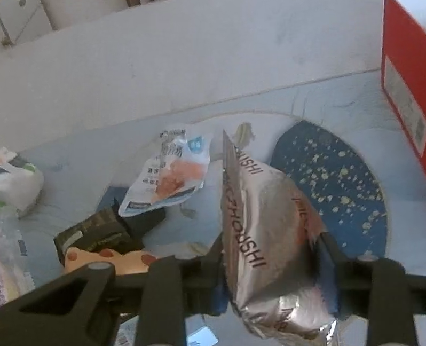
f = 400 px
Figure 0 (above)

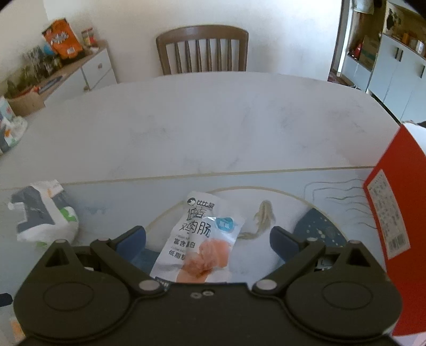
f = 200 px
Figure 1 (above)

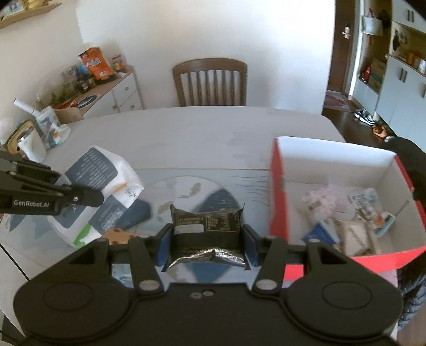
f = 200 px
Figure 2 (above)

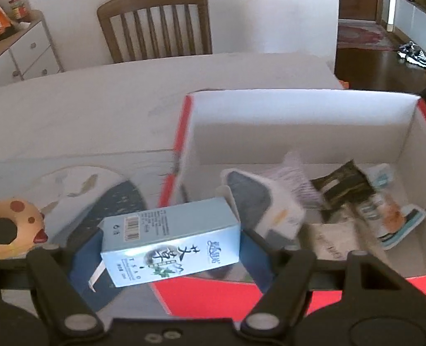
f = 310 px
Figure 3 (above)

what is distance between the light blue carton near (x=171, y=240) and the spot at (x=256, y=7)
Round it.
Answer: 124 cm.
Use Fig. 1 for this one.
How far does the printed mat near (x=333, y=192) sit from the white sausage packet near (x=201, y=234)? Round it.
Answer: 17 cm.
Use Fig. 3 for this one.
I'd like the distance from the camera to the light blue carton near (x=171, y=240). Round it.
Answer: 13 cm.
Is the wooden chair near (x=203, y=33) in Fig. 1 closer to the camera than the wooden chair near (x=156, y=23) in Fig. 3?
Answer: Yes.
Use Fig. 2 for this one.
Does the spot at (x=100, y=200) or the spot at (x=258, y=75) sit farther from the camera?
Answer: The spot at (x=258, y=75).
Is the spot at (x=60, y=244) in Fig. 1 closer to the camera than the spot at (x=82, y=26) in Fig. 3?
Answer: Yes.
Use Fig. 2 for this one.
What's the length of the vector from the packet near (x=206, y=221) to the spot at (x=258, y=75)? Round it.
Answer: 123 cm.
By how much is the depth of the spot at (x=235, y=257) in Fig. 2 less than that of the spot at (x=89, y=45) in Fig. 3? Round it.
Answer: 111 cm.
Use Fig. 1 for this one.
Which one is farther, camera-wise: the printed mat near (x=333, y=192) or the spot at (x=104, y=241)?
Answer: The printed mat near (x=333, y=192).
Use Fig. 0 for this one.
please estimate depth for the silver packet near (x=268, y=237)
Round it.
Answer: 12 cm.
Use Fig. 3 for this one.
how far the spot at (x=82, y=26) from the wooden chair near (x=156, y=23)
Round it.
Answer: 34 cm.
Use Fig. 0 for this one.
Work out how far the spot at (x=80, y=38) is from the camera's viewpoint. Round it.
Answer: 60 cm.
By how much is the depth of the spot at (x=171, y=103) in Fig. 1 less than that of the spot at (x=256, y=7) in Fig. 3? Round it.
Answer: 80 cm.
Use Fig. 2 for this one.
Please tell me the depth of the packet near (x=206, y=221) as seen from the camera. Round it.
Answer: 13 cm.
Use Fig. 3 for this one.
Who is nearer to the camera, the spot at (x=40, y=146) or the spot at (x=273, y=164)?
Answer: The spot at (x=273, y=164).
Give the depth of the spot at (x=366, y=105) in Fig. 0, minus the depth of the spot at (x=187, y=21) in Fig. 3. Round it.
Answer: -77 cm.
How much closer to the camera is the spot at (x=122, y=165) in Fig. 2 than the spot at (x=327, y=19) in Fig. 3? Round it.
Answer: 95 cm.
